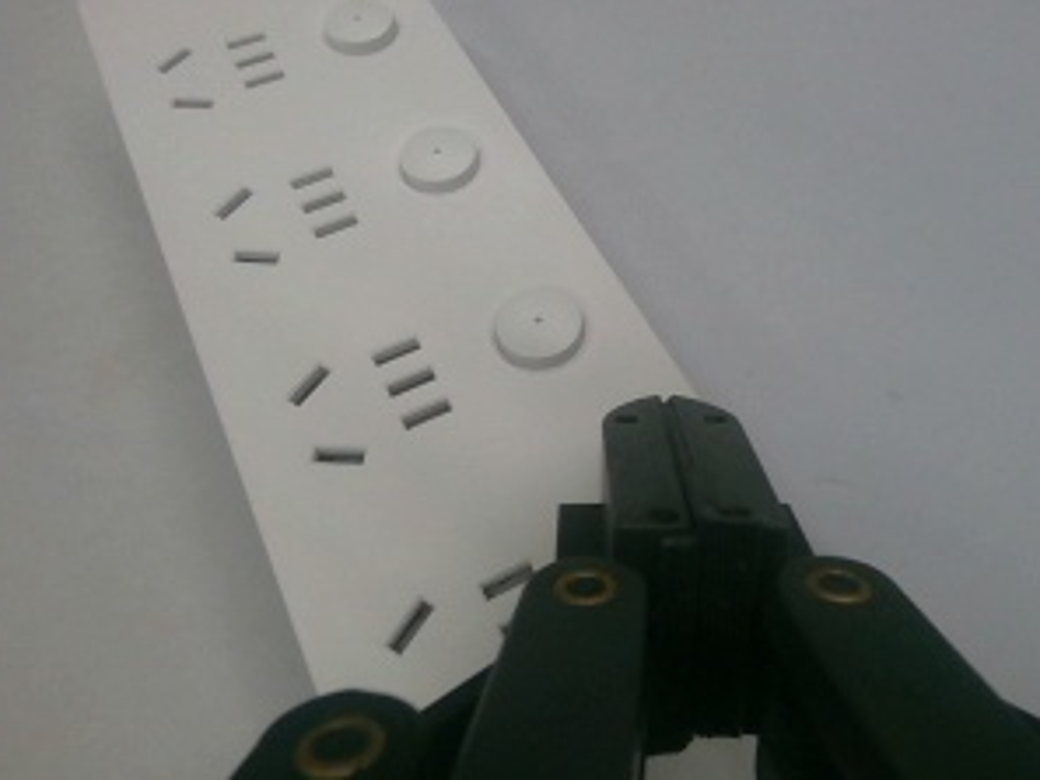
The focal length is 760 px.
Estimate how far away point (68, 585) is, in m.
0.13
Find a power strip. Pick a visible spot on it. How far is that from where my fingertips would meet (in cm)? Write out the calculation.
Where the fingertips would meet: at (640, 460), depth ≈ 11.2 cm
Power strip: at (313, 295), depth ≈ 12.7 cm
Ahead = object depth − fingertip depth = 12.7 − 11.2 = 1.5 cm
Right of the fingertips ≈ -5.3 cm
Down from the fingertips ≈ -2.7 cm
Distance = √(ahead² + right² + down²) = √(1.5² + (-5.3)² + (-2.7)²) = 6.1 cm
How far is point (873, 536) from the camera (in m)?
0.14
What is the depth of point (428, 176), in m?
0.14
